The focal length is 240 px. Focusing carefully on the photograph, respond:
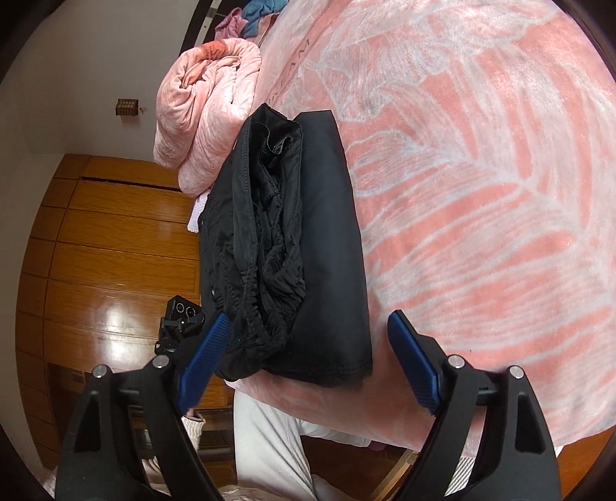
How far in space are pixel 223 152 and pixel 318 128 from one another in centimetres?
70.4

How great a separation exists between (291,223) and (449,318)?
0.104 m

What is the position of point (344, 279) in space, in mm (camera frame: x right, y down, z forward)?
(20, 15, 130)

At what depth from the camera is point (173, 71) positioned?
1.741 feet

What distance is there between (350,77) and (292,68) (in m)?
0.249

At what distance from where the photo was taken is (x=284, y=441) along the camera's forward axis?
14.20 inches

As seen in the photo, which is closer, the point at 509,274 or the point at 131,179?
the point at 509,274

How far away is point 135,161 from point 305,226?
2913mm

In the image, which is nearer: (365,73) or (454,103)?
(454,103)

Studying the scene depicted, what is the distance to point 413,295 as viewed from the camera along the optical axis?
111 mm

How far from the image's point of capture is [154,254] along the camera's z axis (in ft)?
6.188

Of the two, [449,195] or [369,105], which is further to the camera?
[369,105]

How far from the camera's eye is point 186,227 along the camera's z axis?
7.057 feet

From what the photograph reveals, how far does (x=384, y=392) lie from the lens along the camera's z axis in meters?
0.115

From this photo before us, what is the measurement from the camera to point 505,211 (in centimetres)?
7.1

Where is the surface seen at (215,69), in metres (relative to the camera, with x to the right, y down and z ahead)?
(-0.348, -0.687, 0.633)

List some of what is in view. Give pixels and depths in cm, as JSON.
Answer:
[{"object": "pants", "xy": [327, 247], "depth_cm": 13.6}]

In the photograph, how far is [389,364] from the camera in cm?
11.7
